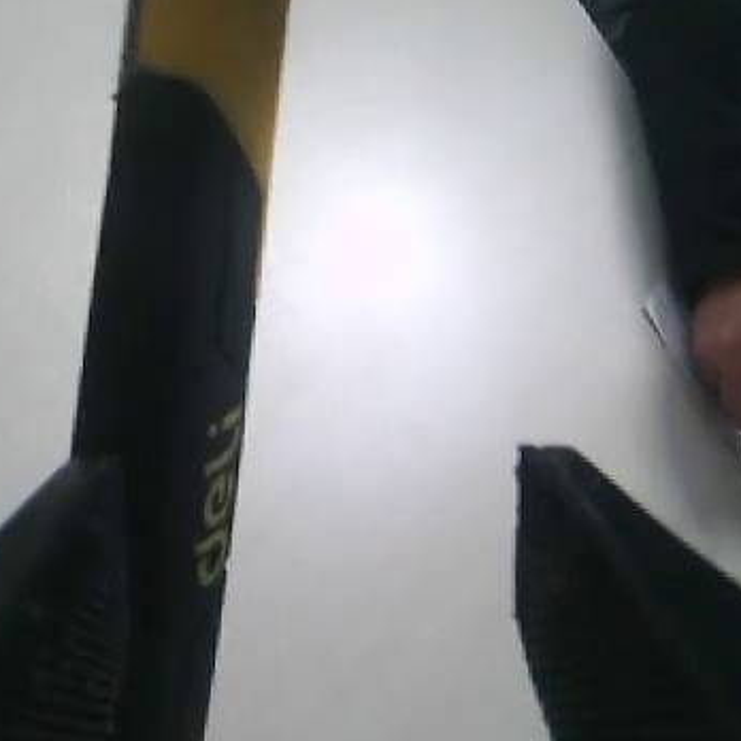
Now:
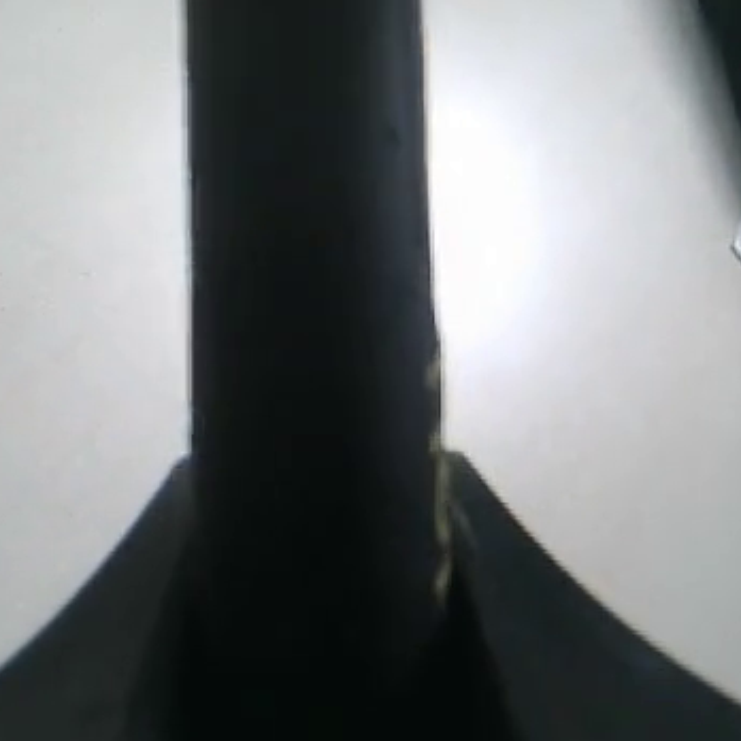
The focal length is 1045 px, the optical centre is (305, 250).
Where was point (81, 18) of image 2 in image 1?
[74, 98]
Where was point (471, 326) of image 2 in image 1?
[401, 384]
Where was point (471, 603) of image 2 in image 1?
on the gripper
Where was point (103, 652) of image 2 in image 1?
on the gripper
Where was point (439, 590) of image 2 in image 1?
on the gripper
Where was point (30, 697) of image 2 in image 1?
on the gripper
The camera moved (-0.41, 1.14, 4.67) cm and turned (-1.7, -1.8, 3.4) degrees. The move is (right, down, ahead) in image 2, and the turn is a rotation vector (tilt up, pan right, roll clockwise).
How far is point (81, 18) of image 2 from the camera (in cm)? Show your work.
In image 1: (74, 98)
Lens distortion: small
Without the rotation = (74, 98) rotated by (1.7, 1.8, -3.4) degrees = (98, 80)
Shift in y = 80 - 18 = 62 px
Pixels from centre = 80 - 250 = -170 px
Depth = (focal length * move down - pixels from centre * move ahead) / shift = (1045 * 1.14 - (-170) * 4.67) / 62 = (1191.3 - (-793.9)) / 62 = 1985.2 / 62 = 32.0 cm
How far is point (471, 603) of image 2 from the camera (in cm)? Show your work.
In image 1: it moves with the camera, so can't triangulate
Depth: about 8.4 cm
